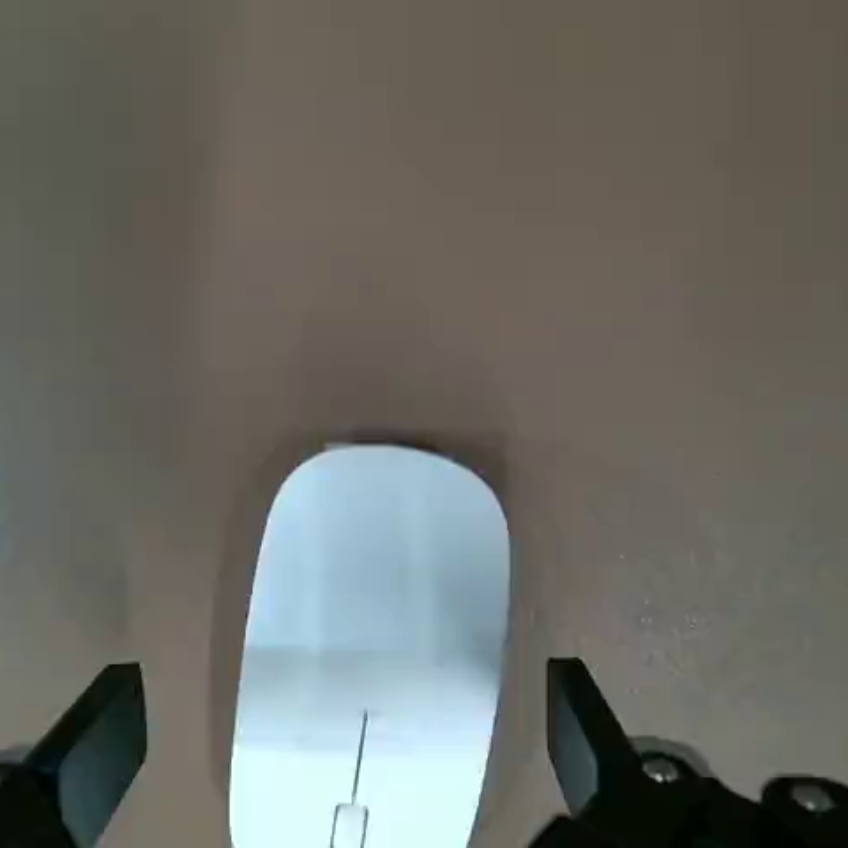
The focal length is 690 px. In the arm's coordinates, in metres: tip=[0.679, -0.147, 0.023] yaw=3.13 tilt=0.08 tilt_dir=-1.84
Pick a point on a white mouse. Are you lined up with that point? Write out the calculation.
White mouse: at (371, 636)
Where the gripper would land: (351, 666)
Offset right in the picture ~ 0.005 m
Offset up in the picture ~ 0.007 m
Picture right, in the arm's axes = (cos(yaw), sin(yaw)) = (cos(3.13), sin(3.13)) = (-1.000, 0.012)
Picture up, in the arm's axes = (-sin(yaw), cos(yaw)) = (-0.012, -1.000)
Move = offset right * picture right + offset up * picture up = 0.005 * (-1.000, 0.012) + 0.007 * (-0.012, -1.000) = (-0.005, -0.007) m
Target = tip + move = (0.679, -0.147) + (-0.005, -0.007) = (0.674, -0.154) m
Length of the move = sqrt((-0.005)**2 + (-0.007)**2) = 0.009 m
Lined up (within 0.02 m)? 0.009 < 0.02, so yes
